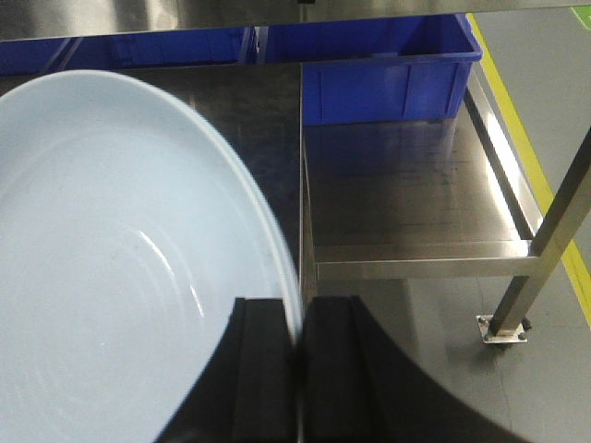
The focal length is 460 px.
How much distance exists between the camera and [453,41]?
1.060 m

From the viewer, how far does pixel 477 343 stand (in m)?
1.121

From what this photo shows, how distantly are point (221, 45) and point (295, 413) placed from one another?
102.4 centimetres

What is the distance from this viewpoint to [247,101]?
481 millimetres

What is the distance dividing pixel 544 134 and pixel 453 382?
96.8cm

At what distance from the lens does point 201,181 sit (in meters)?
0.173

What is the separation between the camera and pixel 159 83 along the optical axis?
51.6cm

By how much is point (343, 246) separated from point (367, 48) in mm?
584

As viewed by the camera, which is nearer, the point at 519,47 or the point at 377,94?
the point at 377,94

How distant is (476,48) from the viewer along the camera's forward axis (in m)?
0.995

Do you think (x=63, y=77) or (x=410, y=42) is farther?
(x=410, y=42)

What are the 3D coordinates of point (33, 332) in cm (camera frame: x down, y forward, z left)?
(5.5, 19.8, 11.3)

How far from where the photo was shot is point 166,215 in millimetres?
186

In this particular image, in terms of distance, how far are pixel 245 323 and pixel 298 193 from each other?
0.928ft

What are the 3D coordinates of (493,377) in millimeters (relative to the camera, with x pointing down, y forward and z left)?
(395, 1063, -440)

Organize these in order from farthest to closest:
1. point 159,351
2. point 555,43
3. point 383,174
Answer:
point 555,43
point 383,174
point 159,351

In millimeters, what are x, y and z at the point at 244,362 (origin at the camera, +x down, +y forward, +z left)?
(31, 92, 11)

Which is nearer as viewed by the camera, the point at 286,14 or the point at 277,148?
the point at 277,148

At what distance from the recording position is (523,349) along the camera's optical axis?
1104mm

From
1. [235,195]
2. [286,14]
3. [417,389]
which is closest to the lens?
[417,389]

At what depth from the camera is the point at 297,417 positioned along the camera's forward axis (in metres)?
0.083

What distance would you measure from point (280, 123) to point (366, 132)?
2.248 feet

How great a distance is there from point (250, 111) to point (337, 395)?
41.2 centimetres
